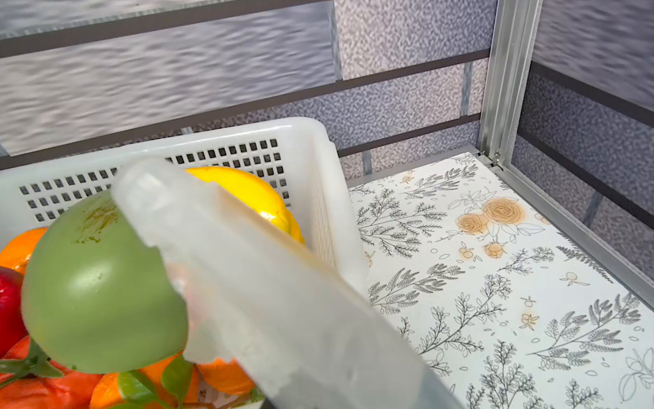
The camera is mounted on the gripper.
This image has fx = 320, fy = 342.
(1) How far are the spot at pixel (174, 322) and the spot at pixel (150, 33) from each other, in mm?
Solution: The real-world distance between the spot at pixel (174, 322) and the spot at pixel (150, 33) is approximately 266mm.
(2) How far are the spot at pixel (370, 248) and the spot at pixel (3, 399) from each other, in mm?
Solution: The real-world distance between the spot at pixel (370, 248) and the spot at pixel (3, 399) is approximately 273mm.
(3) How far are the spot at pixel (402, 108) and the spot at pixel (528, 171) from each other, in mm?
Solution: The real-world distance between the spot at pixel (402, 108) and the spot at pixel (528, 171) is approximately 198mm.
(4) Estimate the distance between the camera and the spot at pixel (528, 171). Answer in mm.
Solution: Along the camera's viewing axis, the spot at pixel (528, 171) is 439mm out.
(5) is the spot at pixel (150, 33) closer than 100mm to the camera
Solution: Nope.
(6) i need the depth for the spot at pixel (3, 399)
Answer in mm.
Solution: The depth at the spot at pixel (3, 399) is 201mm.
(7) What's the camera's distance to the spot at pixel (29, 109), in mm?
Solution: The spot at pixel (29, 109) has a depth from the camera of 332mm.
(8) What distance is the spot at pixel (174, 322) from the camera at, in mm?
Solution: The spot at pixel (174, 322) sits 190mm from the camera.
